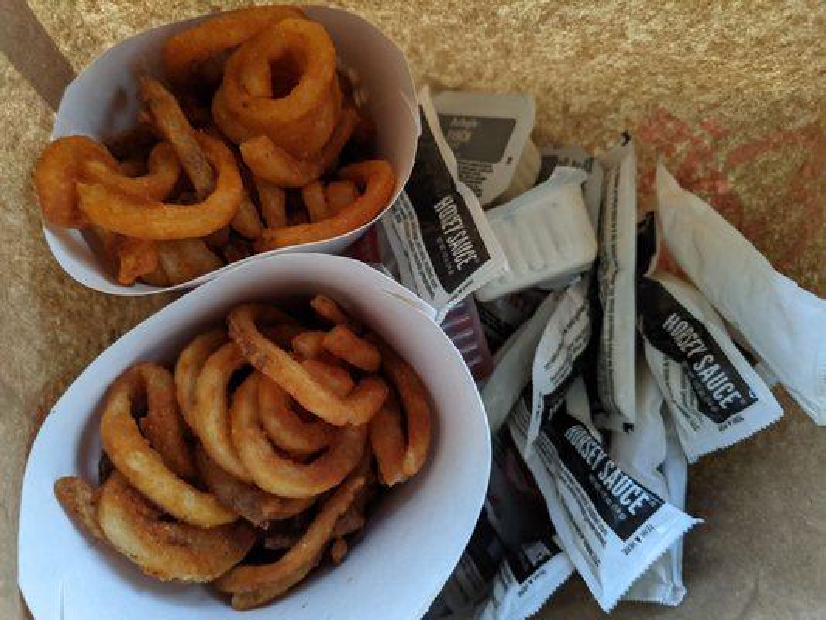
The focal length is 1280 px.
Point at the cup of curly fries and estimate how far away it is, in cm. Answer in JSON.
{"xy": [227, 146], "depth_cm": 35.9}
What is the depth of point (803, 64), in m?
0.37
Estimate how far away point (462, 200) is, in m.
0.38
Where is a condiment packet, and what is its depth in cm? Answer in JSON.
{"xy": [617, 284], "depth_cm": 38.9}
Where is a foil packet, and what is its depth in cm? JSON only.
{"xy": [440, 225], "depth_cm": 37.6}
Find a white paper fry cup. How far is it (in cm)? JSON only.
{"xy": [121, 103], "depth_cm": 37.9}
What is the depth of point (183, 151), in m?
0.35
